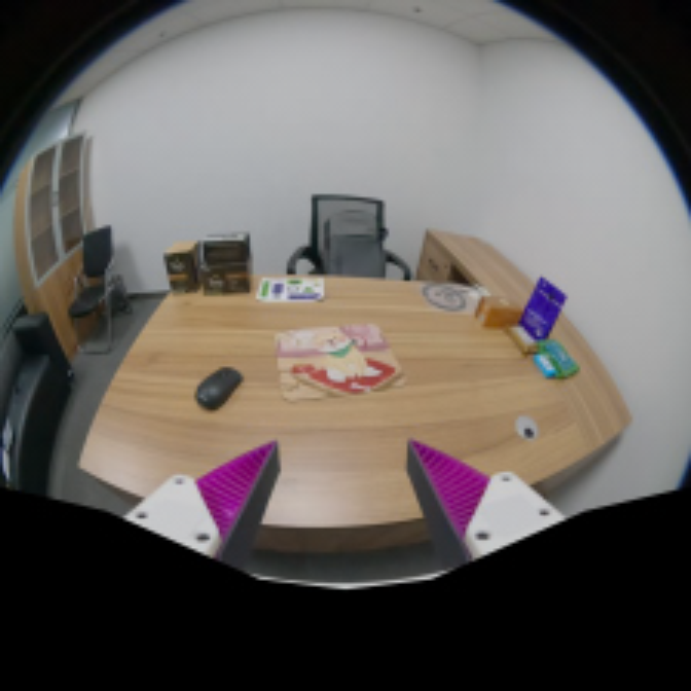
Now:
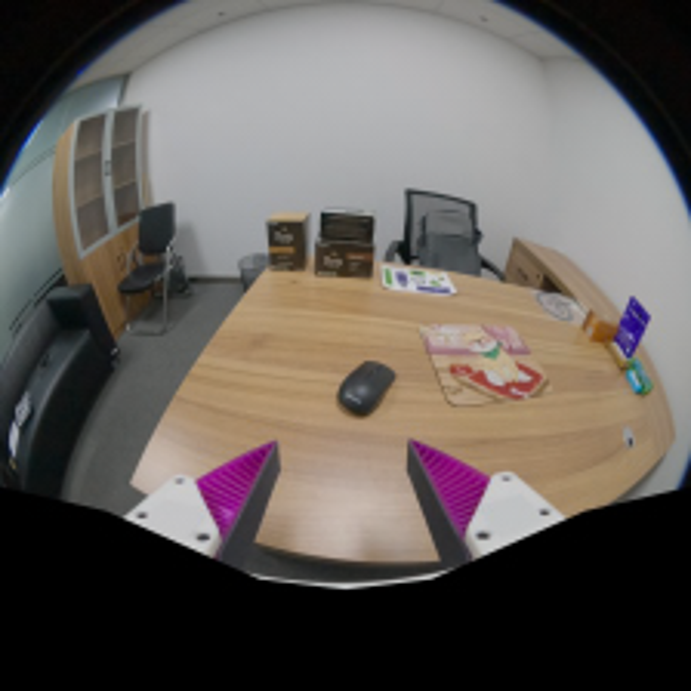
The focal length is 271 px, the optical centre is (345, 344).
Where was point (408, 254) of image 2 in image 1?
[316, 257]
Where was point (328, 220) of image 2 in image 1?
[209, 248]
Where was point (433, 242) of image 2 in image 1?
[336, 244]
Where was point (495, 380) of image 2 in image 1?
[335, 377]
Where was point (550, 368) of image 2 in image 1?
[410, 361]
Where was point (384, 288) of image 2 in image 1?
[257, 301]
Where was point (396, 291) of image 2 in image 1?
[267, 302]
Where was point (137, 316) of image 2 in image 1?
[87, 337]
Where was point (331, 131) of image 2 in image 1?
[247, 144]
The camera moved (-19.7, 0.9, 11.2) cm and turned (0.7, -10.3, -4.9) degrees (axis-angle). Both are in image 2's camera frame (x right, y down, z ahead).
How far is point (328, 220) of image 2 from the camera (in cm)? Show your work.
Same point in image 1: (209, 248)
Lens distortion: too large to triangulate
Estimated depth ≈ 60.2 cm
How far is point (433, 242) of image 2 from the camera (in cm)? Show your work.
Same point in image 1: (336, 244)
Lens distortion: too large to triangulate
Estimated depth ≈ 121.8 cm
